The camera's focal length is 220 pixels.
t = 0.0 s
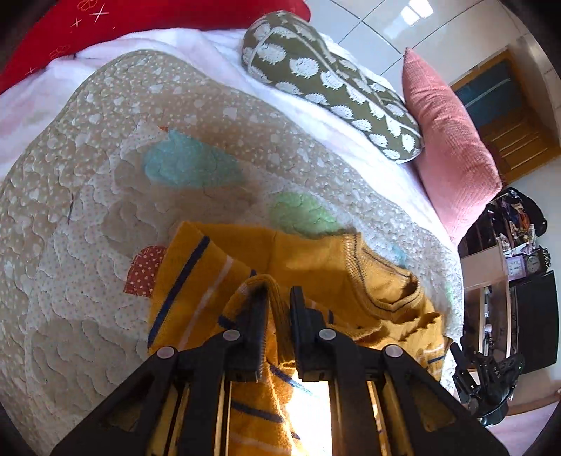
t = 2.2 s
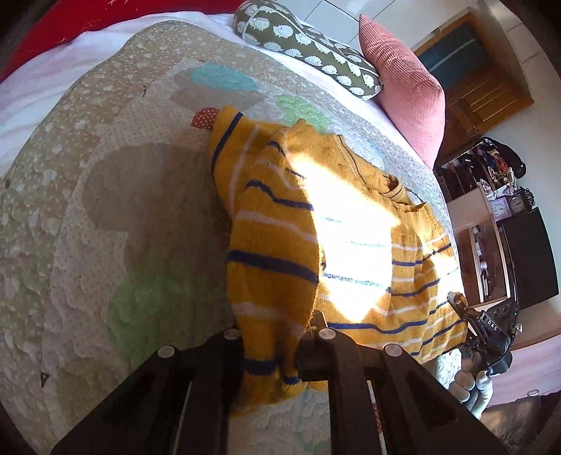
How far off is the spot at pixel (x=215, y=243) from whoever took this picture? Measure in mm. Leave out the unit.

161

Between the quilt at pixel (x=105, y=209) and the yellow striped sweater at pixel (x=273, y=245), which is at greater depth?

quilt

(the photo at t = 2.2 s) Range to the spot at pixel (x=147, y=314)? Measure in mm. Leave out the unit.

117

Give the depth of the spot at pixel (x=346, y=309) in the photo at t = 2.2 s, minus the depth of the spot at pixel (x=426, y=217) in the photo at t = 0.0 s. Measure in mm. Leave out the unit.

-231

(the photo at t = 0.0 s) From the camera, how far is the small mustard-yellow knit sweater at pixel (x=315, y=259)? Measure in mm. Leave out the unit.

193

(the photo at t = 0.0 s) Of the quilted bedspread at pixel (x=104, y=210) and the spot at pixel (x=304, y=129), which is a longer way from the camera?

spot at pixel (x=304, y=129)

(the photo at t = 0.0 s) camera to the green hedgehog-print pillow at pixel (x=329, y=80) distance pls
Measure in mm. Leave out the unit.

264

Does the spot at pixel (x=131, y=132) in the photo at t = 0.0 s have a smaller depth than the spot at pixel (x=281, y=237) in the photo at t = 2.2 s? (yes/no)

No.

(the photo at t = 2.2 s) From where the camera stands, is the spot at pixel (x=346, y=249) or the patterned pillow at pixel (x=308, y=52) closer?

spot at pixel (x=346, y=249)

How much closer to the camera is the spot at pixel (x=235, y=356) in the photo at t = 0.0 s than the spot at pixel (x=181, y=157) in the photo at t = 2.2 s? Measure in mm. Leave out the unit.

96

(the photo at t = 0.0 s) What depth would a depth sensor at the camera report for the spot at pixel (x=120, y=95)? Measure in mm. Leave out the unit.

142

